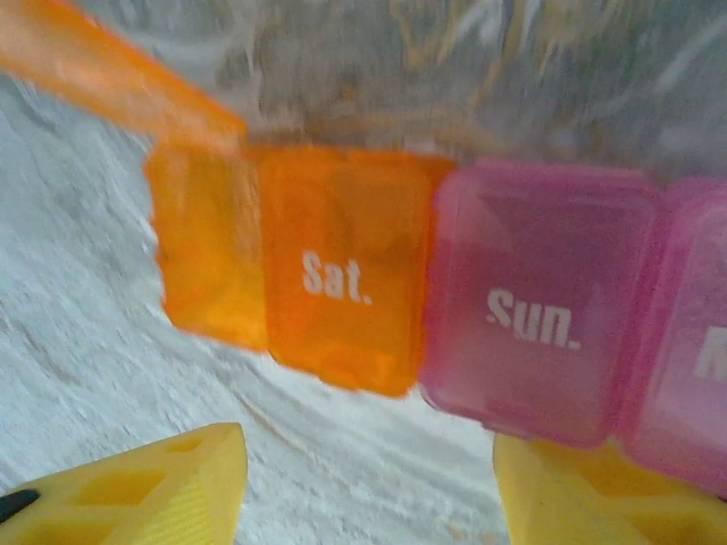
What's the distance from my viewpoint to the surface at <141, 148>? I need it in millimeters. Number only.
113
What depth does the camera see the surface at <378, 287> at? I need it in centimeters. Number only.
6.6
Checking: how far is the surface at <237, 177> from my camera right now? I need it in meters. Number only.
0.072
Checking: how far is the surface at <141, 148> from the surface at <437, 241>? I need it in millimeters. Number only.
88
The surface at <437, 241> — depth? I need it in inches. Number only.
2.5
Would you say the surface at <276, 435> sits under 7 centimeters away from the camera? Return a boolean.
False
